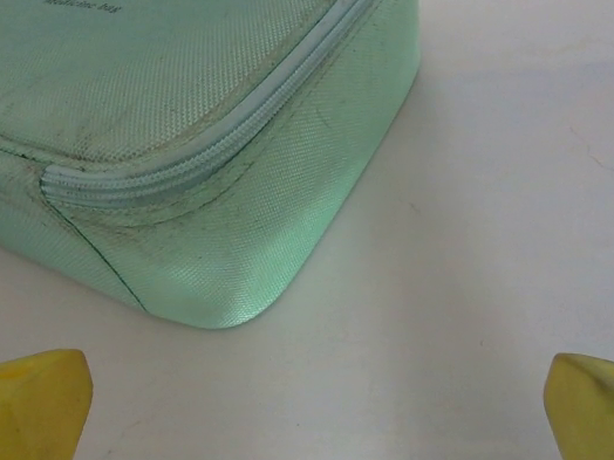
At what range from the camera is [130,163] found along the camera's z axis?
12.0cm

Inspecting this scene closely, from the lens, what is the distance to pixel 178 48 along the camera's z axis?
155mm

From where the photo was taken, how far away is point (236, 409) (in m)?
0.168

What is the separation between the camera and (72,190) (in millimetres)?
127

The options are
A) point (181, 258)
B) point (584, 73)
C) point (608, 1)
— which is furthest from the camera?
point (608, 1)

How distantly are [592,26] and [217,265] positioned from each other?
27.7 centimetres

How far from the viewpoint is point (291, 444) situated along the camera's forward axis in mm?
158

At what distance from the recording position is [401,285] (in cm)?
18.8

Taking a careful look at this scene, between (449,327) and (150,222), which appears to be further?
(449,327)

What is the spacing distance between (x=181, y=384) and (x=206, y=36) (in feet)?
0.420

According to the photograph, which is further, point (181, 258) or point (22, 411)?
point (181, 258)

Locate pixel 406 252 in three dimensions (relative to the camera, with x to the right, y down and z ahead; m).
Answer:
(0.042, 0.009, 0.197)

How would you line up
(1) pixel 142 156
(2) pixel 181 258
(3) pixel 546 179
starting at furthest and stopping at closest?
(3) pixel 546 179 > (2) pixel 181 258 > (1) pixel 142 156

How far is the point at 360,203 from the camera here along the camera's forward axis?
0.218 meters

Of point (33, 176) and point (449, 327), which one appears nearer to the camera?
point (33, 176)

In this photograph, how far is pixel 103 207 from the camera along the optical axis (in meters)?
0.129

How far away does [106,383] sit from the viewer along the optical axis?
0.182 m

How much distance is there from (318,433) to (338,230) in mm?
87

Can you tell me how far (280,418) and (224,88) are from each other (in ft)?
0.370

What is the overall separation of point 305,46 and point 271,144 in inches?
1.33

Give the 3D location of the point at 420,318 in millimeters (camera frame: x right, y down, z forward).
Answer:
(44, 34, 178)

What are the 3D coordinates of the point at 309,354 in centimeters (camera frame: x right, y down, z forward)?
(0.1, 4.7, 17.7)

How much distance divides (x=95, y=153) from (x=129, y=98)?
25mm
